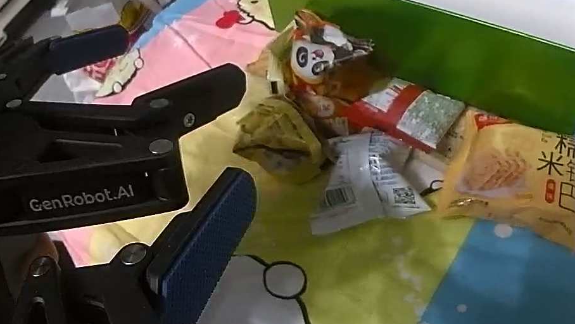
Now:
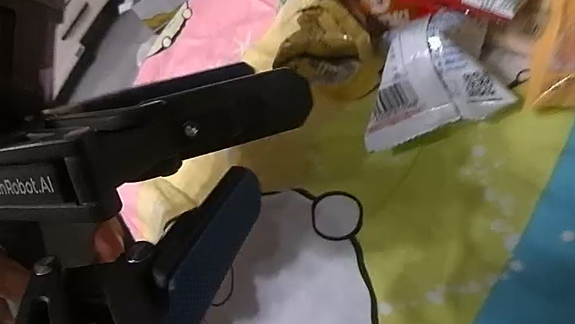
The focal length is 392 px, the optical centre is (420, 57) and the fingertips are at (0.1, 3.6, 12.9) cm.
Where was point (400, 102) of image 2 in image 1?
[342, 201]
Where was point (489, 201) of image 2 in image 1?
[404, 279]
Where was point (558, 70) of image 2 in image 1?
[464, 192]
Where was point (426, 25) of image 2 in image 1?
[368, 145]
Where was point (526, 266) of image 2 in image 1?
out of view
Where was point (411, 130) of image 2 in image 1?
[347, 222]
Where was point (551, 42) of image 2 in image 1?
[461, 166]
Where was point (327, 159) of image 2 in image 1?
[277, 235]
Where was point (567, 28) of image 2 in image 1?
[474, 159]
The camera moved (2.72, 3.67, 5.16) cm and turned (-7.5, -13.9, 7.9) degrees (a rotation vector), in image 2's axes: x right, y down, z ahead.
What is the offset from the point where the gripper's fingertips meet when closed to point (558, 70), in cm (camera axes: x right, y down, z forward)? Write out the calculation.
In image 1: (464, 192)
Lens distortion: too large to triangulate
Depth by eye ~ 15.8 cm
Right of the camera ~ 5.8 cm
Down from the camera ~ 0.5 cm
From the fingertips = (right, down, depth) - fingertips = (5.8, 0.5, 15.8) - (0.1, 3.6, 12.9) = (5.7, -3.1, 2.9) cm
Between the fingers? no
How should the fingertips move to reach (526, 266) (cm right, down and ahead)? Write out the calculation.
In image 1: out of view, so can't triangulate
Depth by eye ~ 13.6 cm
Right of the camera ~ 4.2 cm
Down from the camera ~ 8.3 cm
From the fingertips = (right, down, depth) - fingertips = (4.2, 8.3, 13.6) - (0.1, 3.6, 12.9) = (4.1, 4.7, 0.7) cm
Between the fingers? no
